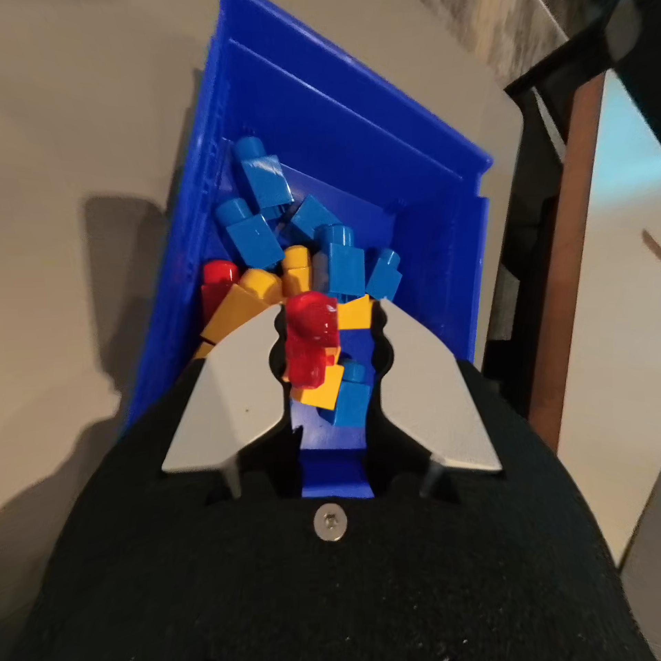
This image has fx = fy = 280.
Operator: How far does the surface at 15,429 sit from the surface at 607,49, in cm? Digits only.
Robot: 96.8
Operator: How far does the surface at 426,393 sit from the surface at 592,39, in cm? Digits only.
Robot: 99.5
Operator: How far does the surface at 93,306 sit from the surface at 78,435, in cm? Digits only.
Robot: 8.8
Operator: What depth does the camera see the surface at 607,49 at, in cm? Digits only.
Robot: 50.7
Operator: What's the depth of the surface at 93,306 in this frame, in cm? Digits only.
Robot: 19.3
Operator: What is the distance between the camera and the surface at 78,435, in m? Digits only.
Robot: 0.188
